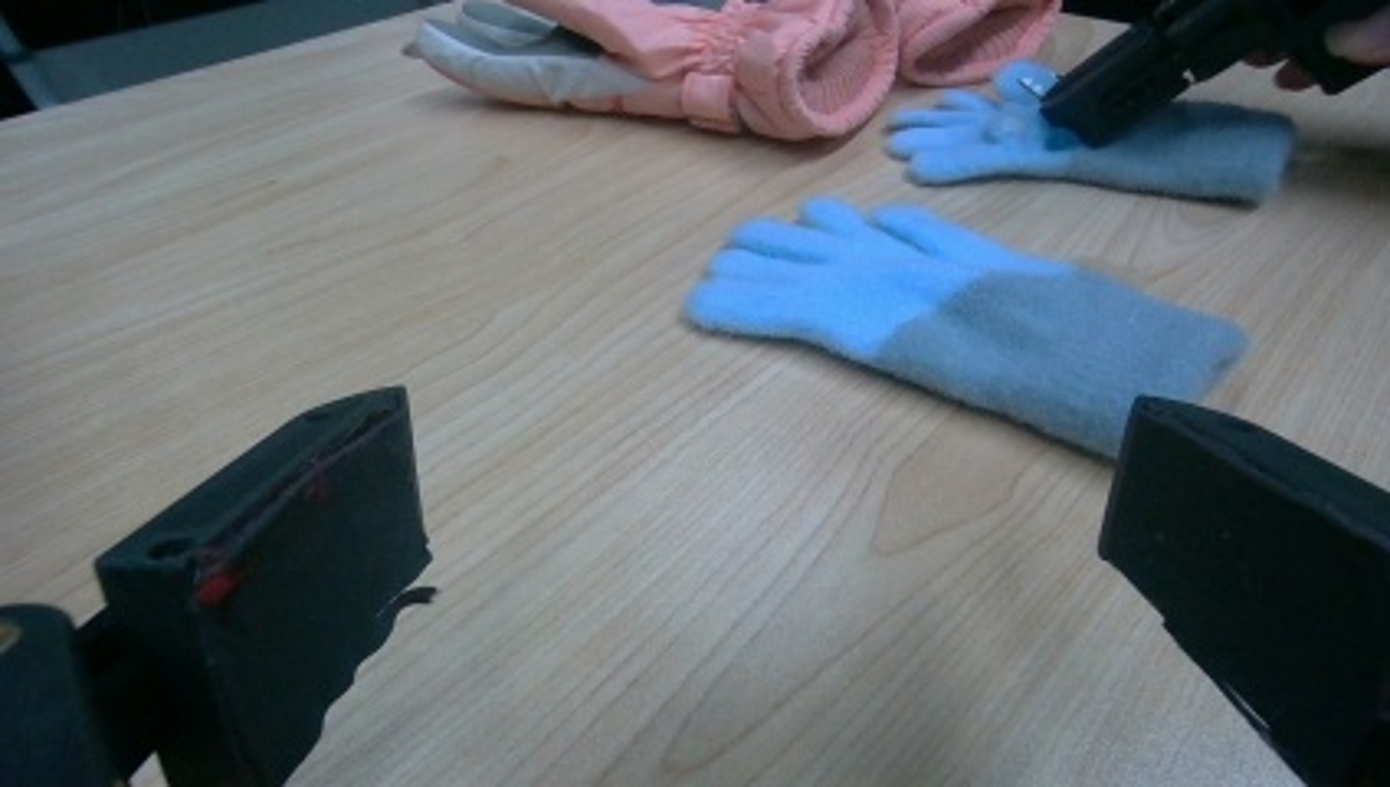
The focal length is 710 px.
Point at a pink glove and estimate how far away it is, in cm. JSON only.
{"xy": [775, 67], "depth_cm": 24.6}
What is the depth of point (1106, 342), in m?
0.170
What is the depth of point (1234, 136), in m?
0.242
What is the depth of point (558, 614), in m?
0.137
